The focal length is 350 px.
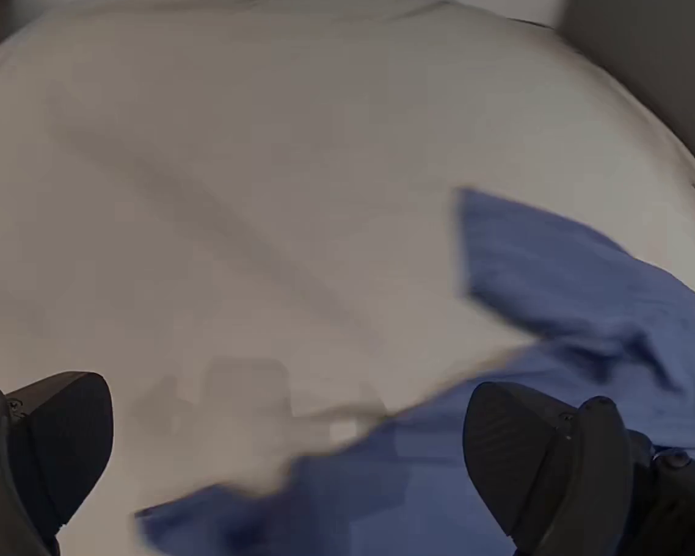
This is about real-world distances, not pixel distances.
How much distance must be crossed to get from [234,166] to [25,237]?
214 mm

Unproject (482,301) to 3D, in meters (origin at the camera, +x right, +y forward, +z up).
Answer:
(0.107, 0.266, -0.021)

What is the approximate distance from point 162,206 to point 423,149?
27.4 cm

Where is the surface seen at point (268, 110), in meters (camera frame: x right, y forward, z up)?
(-0.088, 0.361, 0.193)

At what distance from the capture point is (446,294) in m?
0.265

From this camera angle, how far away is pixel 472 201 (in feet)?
1.067

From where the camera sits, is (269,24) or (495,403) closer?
(495,403)

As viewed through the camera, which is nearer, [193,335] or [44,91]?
[193,335]

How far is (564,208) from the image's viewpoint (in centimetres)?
34.5

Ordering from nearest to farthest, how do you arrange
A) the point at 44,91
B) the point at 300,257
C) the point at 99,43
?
the point at 300,257 → the point at 44,91 → the point at 99,43

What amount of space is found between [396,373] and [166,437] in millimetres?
149

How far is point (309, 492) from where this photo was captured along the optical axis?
0.172 meters

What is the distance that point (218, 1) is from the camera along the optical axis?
0.611 metres

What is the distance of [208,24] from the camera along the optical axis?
1.685ft

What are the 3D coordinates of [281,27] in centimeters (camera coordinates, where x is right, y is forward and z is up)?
(-11.0, 52.3, 46.6)

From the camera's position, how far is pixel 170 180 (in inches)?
11.12

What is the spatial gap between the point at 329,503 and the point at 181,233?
221mm

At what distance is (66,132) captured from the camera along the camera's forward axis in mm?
298

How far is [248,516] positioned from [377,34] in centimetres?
72.1

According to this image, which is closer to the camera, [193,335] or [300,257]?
[193,335]

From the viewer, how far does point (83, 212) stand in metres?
0.246

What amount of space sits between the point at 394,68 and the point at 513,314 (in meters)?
0.408

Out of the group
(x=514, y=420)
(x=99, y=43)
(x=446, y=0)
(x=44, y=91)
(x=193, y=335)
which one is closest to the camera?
(x=514, y=420)
